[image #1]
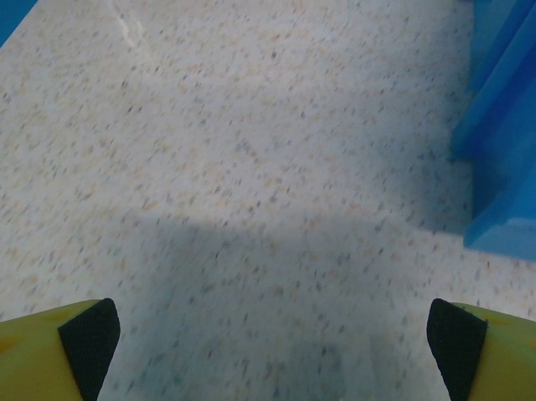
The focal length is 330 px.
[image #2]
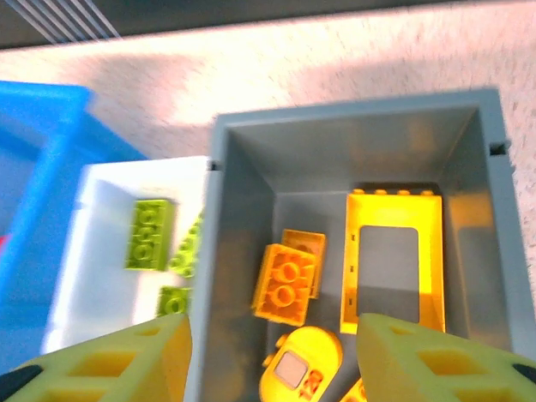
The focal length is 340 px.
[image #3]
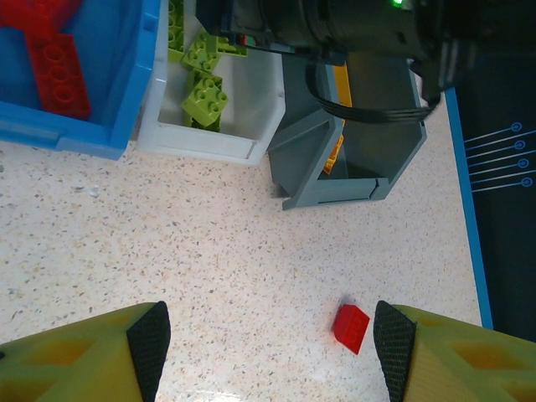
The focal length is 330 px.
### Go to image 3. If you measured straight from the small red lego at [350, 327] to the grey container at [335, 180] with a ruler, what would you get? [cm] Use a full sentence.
As the crow flies, the small red lego at [350, 327] to the grey container at [335, 180] is 17.5 cm.

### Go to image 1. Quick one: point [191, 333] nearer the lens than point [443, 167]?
yes

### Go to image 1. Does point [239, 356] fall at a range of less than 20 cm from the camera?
yes

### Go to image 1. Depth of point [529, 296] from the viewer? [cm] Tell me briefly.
Point [529, 296] appears at a camera distance of 13.4 cm.

